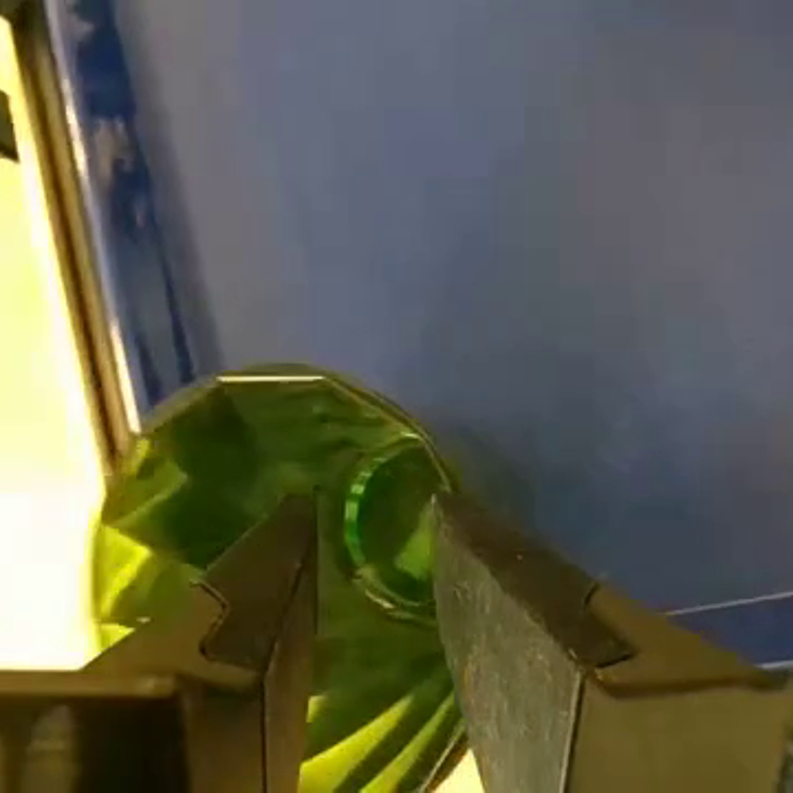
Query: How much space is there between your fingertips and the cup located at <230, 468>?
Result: 55 mm from the fingertips.
